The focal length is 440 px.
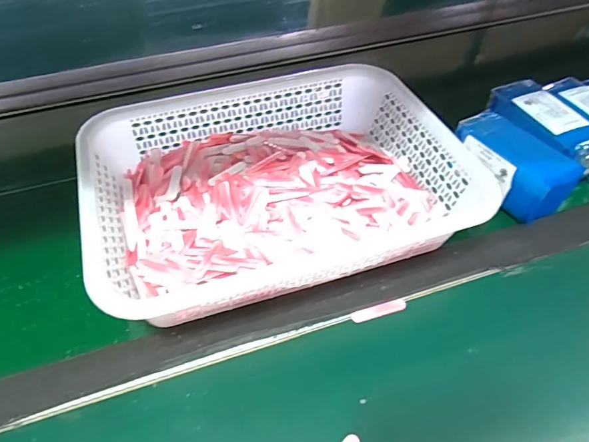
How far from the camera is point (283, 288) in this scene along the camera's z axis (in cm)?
38.7

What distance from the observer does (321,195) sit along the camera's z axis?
0.463 meters

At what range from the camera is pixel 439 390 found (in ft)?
1.166

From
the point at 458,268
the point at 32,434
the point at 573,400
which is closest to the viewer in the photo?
the point at 32,434

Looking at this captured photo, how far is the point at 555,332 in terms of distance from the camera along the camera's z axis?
399 mm

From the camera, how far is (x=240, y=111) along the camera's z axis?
1.689 ft

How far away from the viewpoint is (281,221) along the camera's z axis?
439mm

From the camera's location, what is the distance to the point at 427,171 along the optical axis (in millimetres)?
474

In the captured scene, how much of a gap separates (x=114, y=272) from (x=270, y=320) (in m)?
0.140

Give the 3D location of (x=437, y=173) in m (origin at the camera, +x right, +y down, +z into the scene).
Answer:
(0.146, -0.049, 0.462)

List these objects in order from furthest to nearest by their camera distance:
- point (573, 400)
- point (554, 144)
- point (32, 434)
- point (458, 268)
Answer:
point (554, 144) > point (458, 268) > point (573, 400) > point (32, 434)

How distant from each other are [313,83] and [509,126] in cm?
22.8

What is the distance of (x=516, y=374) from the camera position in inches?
14.64

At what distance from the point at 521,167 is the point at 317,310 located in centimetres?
25.8

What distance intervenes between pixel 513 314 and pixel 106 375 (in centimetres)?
35.7

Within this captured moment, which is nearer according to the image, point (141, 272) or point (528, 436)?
point (528, 436)

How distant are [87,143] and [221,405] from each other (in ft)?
0.938

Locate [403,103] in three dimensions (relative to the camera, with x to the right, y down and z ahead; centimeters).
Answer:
(12.1, -13.2, 50.1)

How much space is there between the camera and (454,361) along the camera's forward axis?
14.67 inches

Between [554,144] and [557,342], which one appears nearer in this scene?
[557,342]

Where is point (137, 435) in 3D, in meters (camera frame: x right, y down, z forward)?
(-0.118, 0.161, 0.324)

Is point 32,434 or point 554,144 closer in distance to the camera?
point 32,434

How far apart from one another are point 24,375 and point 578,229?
535 millimetres
